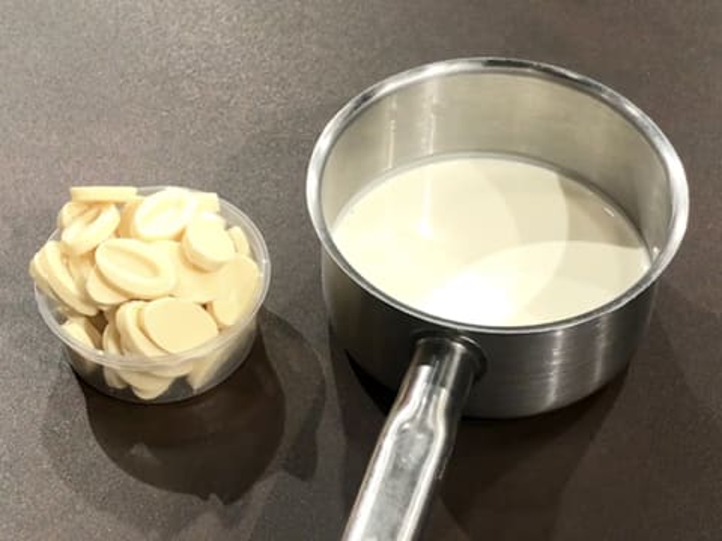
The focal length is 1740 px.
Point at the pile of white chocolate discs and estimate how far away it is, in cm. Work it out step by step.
Pixel: (148, 280)
Edge pixels: (57, 226), (232, 325)
Size in the image = sqrt((232 - 57)**2 + (325 - 226)**2) = 201 px
Real size ~ 7.9 cm
Depth = focal length * real size / size in the image = 1740 * 7.9 / 201 = 68.4 cm
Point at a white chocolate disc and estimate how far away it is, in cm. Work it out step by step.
Pixel: (136, 268)
Edge pixels: (97, 250), (175, 284)
Size in the image = sqrt((175 - 97)**2 + (284 - 250)**2) = 85 px
Real size ~ 3.3 cm
Depth = focal length * real size / size in the image = 1740 * 3.3 / 85 = 67.6 cm
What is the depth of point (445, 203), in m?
0.759
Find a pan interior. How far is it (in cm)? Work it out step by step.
Pixel: (489, 241)
Edge pixels: (333, 226), (649, 259)
Size in the image = sqrt((649 - 333)**2 + (259 - 226)**2) = 318 px
Real size ~ 13.5 cm
Depth = focal length * real size / size in the image = 1740 * 13.5 / 318 = 73.9 cm
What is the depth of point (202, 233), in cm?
69.0
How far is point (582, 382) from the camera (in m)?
0.678
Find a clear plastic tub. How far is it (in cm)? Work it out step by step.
Pixel: (173, 364)
Edge pixels: (83, 379), (266, 292)
Size in the image = sqrt((266 - 83)**2 + (379 - 292)**2) = 203 px
Real size ~ 8.1 cm
Depth = focal length * real size / size in the image = 1740 * 8.1 / 203 = 69.4 cm
